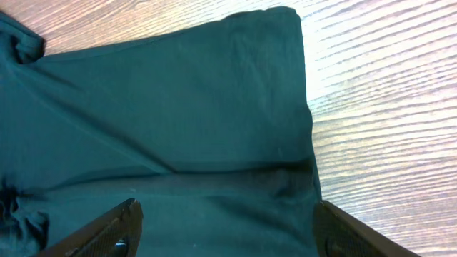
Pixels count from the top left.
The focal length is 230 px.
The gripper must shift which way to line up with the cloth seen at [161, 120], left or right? left
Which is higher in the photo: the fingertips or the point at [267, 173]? the point at [267, 173]
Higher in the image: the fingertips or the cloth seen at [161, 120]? the cloth seen at [161, 120]
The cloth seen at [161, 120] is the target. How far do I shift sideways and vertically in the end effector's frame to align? 9 centimeters to the left, 5 centimeters down
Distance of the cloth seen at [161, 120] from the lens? about 31 centimeters
